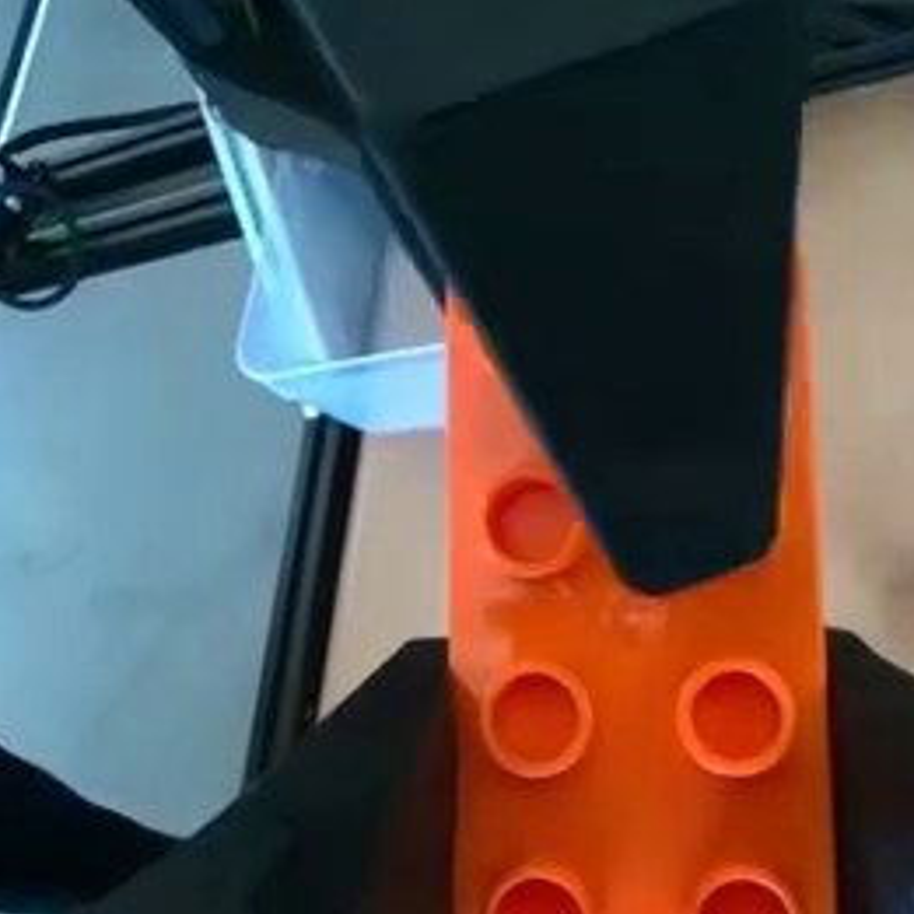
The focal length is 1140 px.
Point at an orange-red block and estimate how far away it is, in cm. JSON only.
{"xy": [642, 887], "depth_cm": 9.2}
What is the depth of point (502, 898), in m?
0.093
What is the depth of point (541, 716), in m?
0.095
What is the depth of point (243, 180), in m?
0.456
